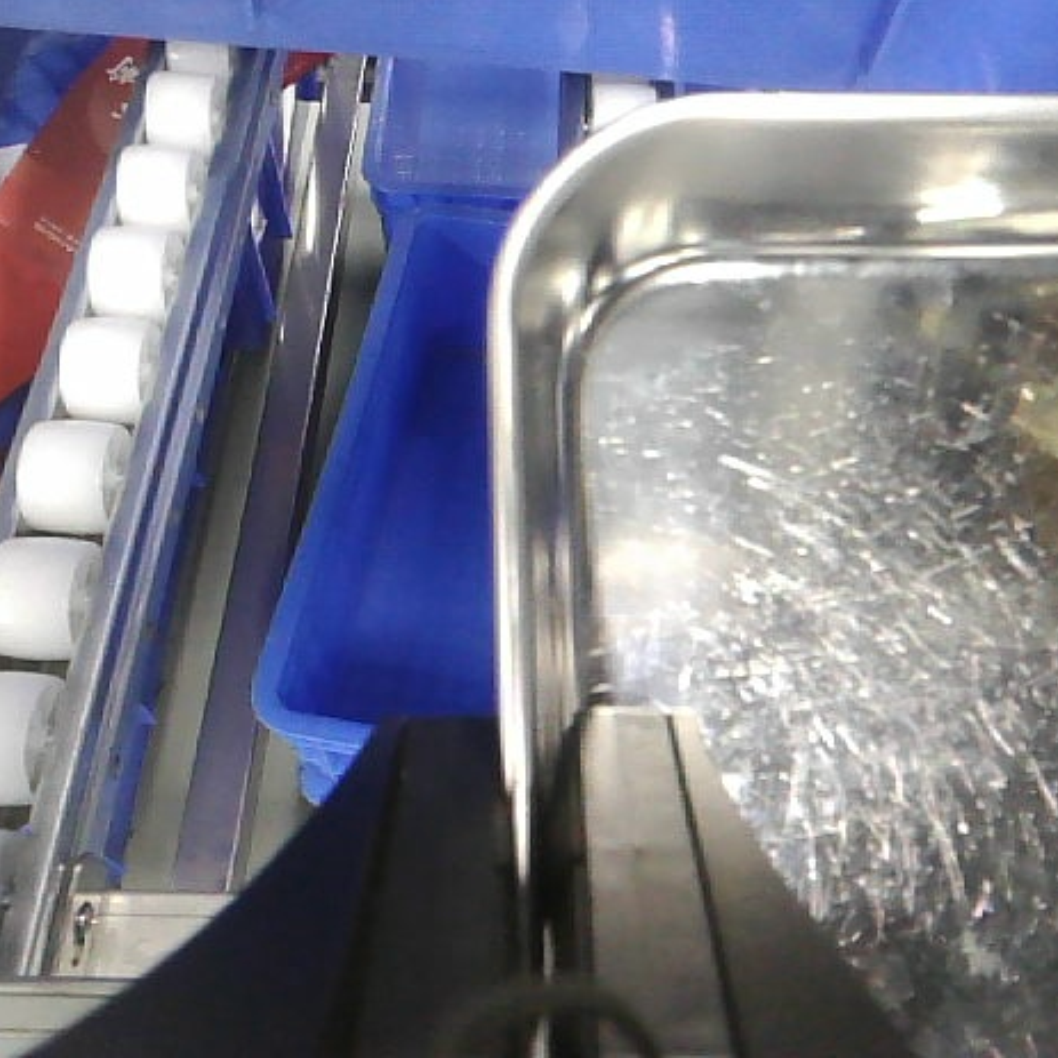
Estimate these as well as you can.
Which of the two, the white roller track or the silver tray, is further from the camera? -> The white roller track.
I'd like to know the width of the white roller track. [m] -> 0.027 meters.
